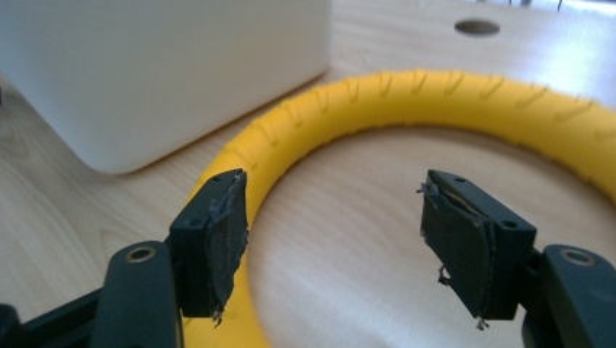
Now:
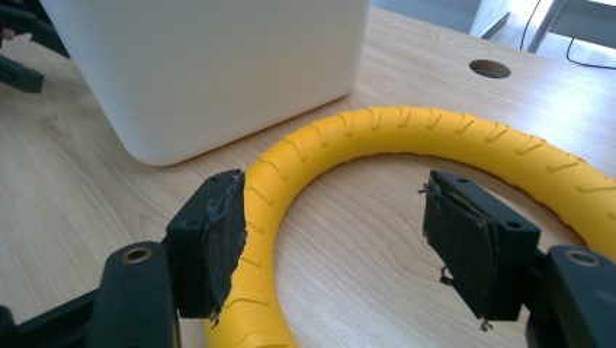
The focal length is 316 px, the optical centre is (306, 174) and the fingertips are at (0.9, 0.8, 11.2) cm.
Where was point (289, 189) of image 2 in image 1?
[262, 178]
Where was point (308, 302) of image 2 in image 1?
[294, 306]
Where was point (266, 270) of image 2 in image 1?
[244, 274]
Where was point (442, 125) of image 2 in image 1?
[428, 87]
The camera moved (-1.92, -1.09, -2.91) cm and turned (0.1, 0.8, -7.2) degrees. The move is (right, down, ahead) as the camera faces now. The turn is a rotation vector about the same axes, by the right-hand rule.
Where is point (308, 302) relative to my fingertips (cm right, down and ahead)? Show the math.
Match in image 1: (294, 306)
Lens distortion: small
Without the rotation = (294, 306) rotated by (-0.1, -0.8, 7.2) degrees = (273, 304)
Disparity in x = 273 - 308 = -35 px
Pixels from centre = 273 - 306 = -33 px
Depth = (focal length * move right - pixels from centre * move ahead) / disparity = (316 * (-1.92) - (-33) * (-2.91)) / (-35) = (-606.72 - 96.03) / (-35) = -702.75 / (-35) = 20.1 cm
Right of the camera = (x - centre x) * depth / focal length = (308 - 306) * 20.1 / 316 = 0.1 cm
Down from the camera = (y - centre y) * depth / focal length = (302 - 174) * 20.1 / 316 = 8.1 cm
From the fingertips = (right, down, depth) - fingertips = (0.1, 8.1, 20.1) - (0.9, 0.8, 11.2) = (-0.8, 7.3, 8.9) cm
Would the fingertips close on that exact spot? no
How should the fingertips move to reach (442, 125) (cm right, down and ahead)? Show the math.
Match in image 1: (428, 87)
Lens distortion: small
Without the rotation = (428, 87) rotated by (-0.1, -0.8, 7.2) degrees = (433, 104)
Disparity in y = 104 - 125 = -21 px
Pixels from centre = 104 - 174 = -70 px
Depth = (focal length * move down - pixels from centre * move ahead) / disparity = (316 * (-1.09) - (-70) * (-2.91)) / (-21) = (-344.44 - 203.7) / (-21) = -548.14 / (-21) = 26.1 cm
Right of the camera = (x - centre x) * depth / focal length = (442 - 306) * 26.1 / 316 = 11.2 cm
Down from the camera = (y - centre y) * depth / focal length = (125 - 174) * 26.1 / 316 = -4.0 cm
From the fingertips = (right, down, depth) - fingertips = (11.2, -4.0, 26.1) - (0.9, 0.8, 11.2) = (10.3, -4.8, 14.9) cm
Would the fingertips close on that exact spot? no
